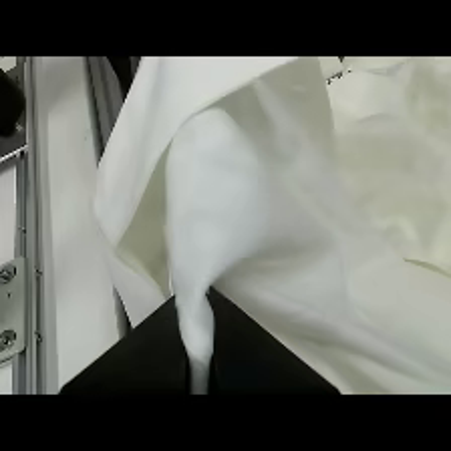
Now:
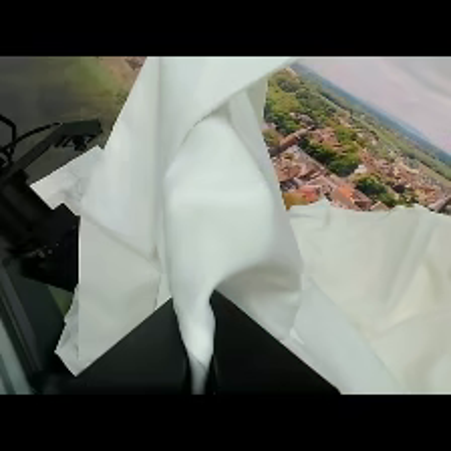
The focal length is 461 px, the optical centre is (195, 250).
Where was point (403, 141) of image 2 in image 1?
out of view
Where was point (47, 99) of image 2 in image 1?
out of view
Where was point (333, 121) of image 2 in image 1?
out of view
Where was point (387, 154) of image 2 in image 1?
out of view
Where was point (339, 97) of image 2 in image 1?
out of view
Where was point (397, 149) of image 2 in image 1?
out of view
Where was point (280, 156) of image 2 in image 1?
out of view
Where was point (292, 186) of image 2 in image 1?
out of view
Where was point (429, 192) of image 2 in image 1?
out of view
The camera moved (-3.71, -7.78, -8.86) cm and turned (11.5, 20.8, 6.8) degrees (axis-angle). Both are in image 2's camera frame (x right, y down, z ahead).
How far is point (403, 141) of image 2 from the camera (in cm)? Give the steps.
In image 1: out of view, so can't triangulate
Depth ≈ 70.4 cm
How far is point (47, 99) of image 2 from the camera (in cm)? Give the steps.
In image 1: out of view, so can't triangulate
Depth ≈ 86.0 cm
